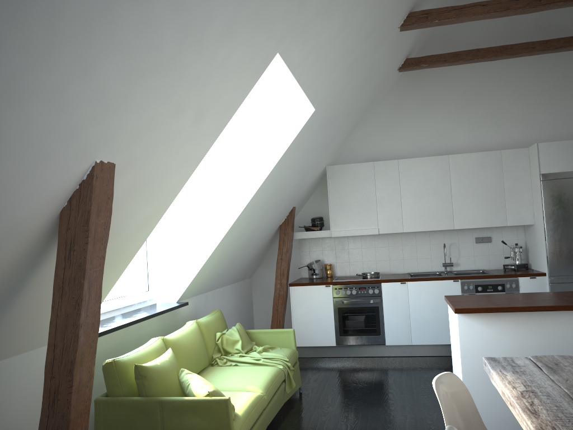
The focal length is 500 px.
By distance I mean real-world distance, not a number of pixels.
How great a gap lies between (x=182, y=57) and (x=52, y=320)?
1264 mm

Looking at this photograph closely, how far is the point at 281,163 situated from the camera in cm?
455

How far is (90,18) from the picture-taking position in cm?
160

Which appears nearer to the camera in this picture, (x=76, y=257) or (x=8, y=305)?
(x=76, y=257)

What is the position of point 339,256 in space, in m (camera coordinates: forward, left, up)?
(6.73, -0.72, -0.56)

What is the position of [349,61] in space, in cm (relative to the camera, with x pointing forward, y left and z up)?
(428, -54, 132)

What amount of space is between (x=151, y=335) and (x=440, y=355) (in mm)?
3410

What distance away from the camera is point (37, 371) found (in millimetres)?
2777

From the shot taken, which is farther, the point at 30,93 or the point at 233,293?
the point at 233,293

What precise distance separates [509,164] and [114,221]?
16.0 ft

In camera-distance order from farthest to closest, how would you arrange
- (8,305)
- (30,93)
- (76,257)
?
(8,305) > (76,257) > (30,93)

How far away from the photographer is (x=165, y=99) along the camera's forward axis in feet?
7.42

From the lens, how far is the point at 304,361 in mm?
5913

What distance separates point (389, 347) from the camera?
5.88 meters

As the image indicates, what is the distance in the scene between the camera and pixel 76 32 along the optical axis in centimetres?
159

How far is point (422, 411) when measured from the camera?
4.06 m

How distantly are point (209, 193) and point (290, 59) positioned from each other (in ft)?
5.69

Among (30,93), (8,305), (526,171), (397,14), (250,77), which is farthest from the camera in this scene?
(526,171)

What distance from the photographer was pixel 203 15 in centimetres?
210

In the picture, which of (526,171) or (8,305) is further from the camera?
(526,171)

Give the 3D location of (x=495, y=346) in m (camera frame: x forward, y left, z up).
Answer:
(3.46, -1.46, -0.91)

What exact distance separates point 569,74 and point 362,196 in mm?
2994

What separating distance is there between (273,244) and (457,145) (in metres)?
2.75
